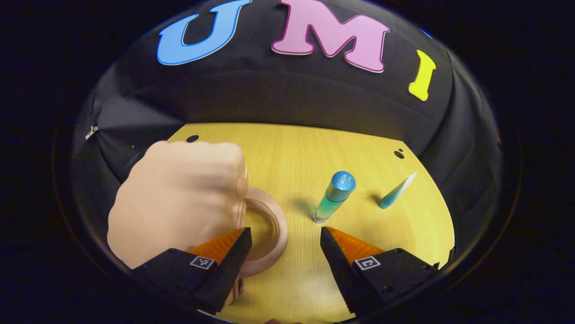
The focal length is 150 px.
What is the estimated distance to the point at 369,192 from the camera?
1.122 ft

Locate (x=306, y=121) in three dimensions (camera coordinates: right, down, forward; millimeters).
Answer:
(74, -190, 532)

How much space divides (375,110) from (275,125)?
0.42 metres

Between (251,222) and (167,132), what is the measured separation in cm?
68.2

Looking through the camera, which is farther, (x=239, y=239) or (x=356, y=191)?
(x=356, y=191)

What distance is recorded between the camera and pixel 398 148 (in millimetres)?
516

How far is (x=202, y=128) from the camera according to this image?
53.4 cm

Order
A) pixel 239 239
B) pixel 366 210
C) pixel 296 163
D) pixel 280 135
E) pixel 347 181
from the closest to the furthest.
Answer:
1. pixel 239 239
2. pixel 347 181
3. pixel 366 210
4. pixel 296 163
5. pixel 280 135

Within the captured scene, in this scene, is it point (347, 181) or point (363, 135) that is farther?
point (363, 135)

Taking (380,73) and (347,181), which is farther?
(380,73)

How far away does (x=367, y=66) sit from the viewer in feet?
0.97

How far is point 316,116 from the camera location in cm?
50.6

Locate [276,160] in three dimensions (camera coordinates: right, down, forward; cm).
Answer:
(-3.1, -1.5, 42.3)

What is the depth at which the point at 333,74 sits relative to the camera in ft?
1.15

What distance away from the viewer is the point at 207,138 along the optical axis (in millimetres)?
483

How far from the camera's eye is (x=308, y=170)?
1.307 ft

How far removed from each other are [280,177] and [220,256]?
11.96 inches

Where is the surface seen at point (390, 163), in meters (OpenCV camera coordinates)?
(0.386, -0.006, 0.440)

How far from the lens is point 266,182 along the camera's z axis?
0.36 metres

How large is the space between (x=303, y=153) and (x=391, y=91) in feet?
1.42

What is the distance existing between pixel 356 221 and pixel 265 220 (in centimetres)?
20.2

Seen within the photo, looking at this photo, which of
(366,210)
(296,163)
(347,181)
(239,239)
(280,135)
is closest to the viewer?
(239,239)

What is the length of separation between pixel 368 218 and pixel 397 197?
0.09m
